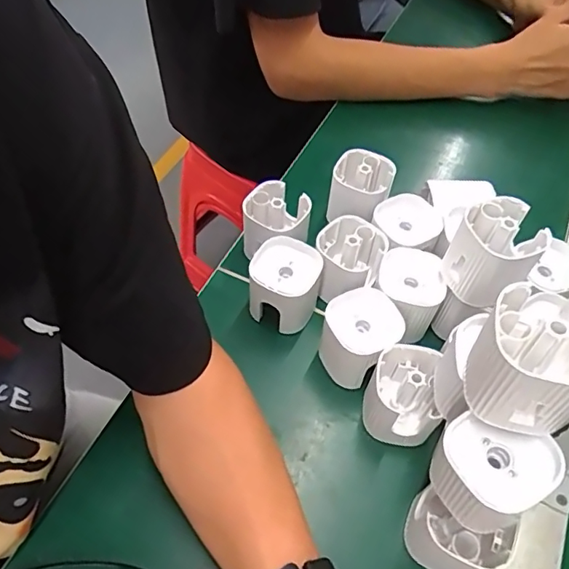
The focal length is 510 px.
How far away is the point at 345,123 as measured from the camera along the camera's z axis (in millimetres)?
645

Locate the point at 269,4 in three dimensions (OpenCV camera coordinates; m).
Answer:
(-0.016, -0.303, 0.553)

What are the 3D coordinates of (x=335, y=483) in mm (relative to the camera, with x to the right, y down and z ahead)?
(39, 151, 388)

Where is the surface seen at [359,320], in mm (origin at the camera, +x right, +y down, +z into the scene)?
(59, 28, 400)

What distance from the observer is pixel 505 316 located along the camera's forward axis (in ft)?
0.817

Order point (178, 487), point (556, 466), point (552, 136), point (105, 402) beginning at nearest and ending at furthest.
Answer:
point (556, 466) → point (178, 487) → point (105, 402) → point (552, 136)

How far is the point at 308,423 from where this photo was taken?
16.00 inches

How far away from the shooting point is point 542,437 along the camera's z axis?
273mm

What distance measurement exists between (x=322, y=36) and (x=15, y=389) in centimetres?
53.2

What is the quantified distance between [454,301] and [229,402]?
19.5 cm

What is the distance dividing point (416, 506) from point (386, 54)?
19.90 inches

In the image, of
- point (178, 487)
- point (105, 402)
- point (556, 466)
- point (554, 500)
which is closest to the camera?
point (556, 466)

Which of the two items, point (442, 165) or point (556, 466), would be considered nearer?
point (556, 466)

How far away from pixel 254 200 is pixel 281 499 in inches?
10.04

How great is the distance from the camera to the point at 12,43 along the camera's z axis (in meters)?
0.208

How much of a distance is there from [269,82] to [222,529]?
1.789 ft

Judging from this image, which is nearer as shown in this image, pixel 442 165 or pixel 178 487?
pixel 178 487

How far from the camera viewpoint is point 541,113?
0.646 metres

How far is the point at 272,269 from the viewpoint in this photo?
424 millimetres

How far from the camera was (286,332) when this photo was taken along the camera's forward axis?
1.471 feet

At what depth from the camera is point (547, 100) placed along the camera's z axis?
2.088 ft

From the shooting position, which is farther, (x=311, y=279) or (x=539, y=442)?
(x=311, y=279)

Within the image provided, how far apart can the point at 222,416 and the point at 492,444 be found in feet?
0.544
